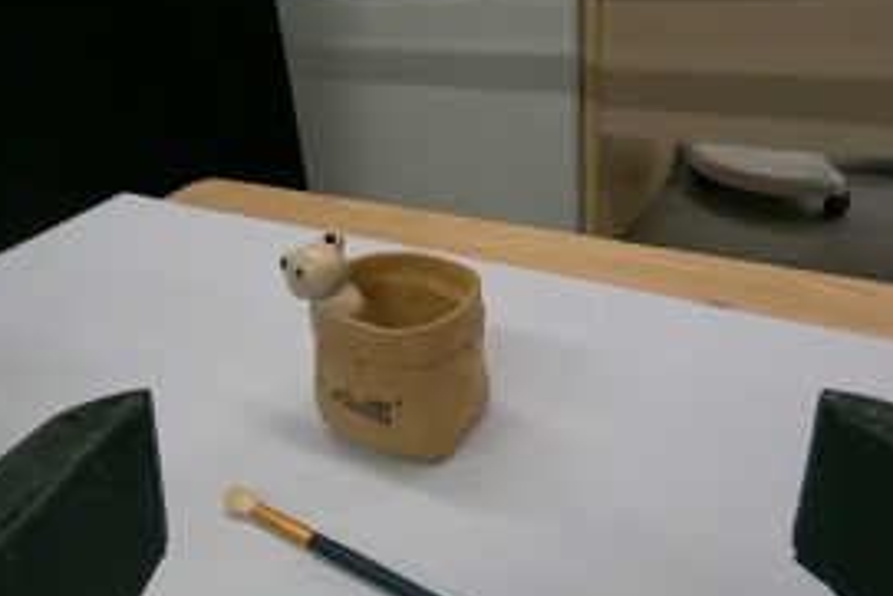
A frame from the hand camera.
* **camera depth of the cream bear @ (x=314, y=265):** 0.298 m.
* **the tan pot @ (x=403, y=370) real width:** 0.074 m.
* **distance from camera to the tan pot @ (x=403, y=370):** 0.304 m.
